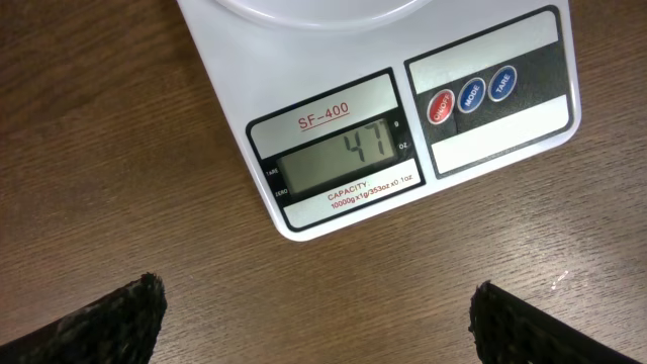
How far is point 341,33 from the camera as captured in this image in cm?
13.6

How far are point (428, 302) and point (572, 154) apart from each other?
0.11 meters

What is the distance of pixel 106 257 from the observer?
6.90 inches

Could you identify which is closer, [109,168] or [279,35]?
[279,35]

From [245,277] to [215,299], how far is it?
0.069 feet

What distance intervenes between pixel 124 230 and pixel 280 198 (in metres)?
0.09

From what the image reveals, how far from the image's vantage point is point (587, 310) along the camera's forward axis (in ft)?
0.61

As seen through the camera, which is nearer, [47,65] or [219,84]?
[219,84]

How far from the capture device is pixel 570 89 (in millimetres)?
148

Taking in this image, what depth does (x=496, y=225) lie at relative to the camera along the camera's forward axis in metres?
0.18

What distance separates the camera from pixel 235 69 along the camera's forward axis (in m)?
0.14

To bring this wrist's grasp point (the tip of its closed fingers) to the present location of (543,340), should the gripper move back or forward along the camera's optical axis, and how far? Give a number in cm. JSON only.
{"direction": "back", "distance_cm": 2.8}

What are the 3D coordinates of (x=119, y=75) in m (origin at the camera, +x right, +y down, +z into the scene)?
(-0.101, -0.053, 0.161)

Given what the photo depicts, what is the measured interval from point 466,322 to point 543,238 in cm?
6.3

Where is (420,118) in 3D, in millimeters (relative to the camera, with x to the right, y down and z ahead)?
(43, -29, 148)

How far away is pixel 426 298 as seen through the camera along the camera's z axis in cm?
18.2

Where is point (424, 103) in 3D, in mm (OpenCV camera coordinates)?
(45, -36, 146)

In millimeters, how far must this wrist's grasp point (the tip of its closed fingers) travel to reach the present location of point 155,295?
47

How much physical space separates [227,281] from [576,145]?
0.20m

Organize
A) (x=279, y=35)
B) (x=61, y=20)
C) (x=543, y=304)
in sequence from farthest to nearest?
(x=543, y=304) > (x=61, y=20) > (x=279, y=35)

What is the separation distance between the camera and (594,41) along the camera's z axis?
0.16 metres

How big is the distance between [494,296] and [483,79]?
0.325 feet

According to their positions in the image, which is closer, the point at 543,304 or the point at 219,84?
the point at 219,84

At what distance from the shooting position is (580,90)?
0.544ft

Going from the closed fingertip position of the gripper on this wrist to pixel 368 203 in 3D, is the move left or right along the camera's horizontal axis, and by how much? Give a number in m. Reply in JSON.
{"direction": "right", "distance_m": 0.022}

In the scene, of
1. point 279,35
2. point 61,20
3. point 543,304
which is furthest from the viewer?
point 543,304

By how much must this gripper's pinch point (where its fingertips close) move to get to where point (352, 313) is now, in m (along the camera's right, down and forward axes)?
(0.017, 0.039, 0.088)
